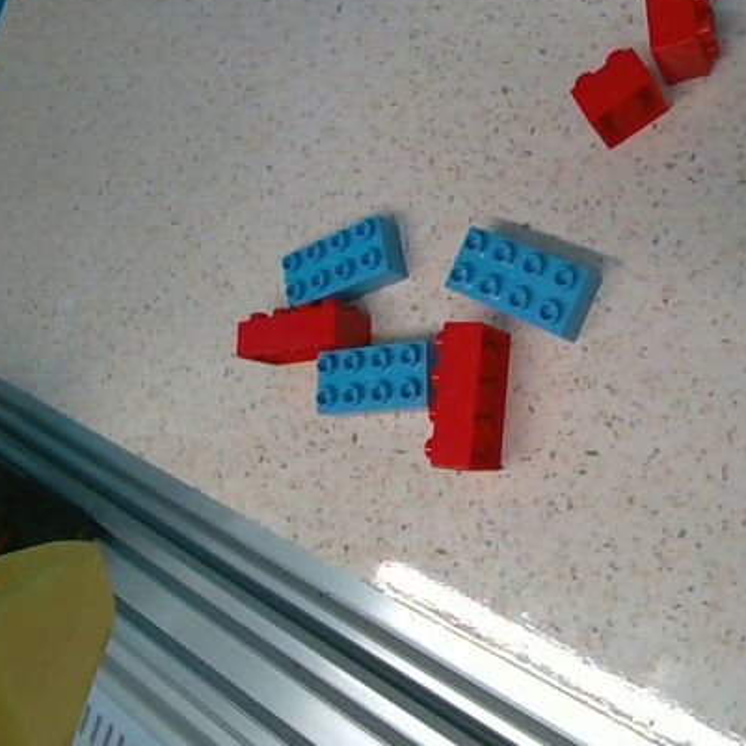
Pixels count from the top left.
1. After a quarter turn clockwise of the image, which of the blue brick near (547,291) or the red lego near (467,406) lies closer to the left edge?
the red lego
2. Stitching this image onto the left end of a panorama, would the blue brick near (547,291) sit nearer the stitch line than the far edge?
yes
